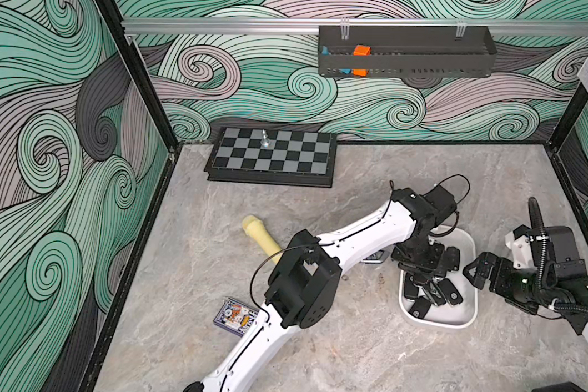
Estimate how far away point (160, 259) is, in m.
0.98
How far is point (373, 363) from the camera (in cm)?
83.1
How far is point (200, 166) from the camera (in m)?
1.18
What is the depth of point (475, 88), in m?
1.14
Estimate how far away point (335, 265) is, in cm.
57.7
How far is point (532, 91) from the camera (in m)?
1.15
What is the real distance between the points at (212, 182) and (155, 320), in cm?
39.6
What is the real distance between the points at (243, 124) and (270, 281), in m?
0.71
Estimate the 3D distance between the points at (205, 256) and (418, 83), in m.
0.73
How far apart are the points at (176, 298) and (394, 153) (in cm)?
70.0
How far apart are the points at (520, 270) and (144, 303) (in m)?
0.80
